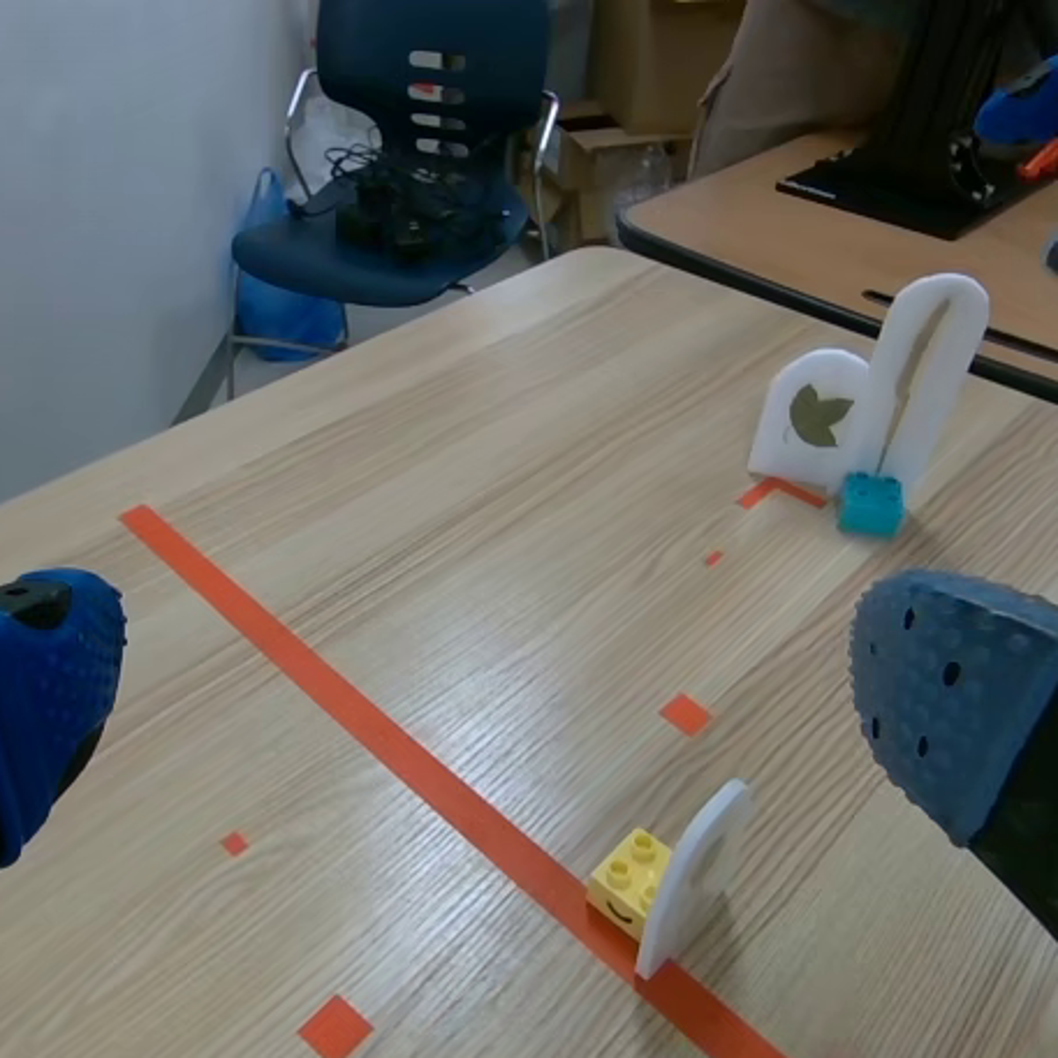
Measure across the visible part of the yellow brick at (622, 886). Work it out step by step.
Physical span ≈ 3.5 cm
Edge pixels: (611, 917), (642, 832)
Span in the image = √((642 − 611)² + (917 − 832)²) = 90 px
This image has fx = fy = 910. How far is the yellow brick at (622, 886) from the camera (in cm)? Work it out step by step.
Depth = focal length × physical span ÷ span in the image = 910 × 3.5 ÷ 90 = 35.4 cm
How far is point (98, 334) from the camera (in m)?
1.466
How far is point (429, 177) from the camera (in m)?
1.767
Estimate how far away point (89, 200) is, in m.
1.383
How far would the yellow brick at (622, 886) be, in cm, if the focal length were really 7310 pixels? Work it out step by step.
Depth = focal length × physical span ÷ span in the image = 7310 × 3.5 ÷ 90 = 284.3 cm
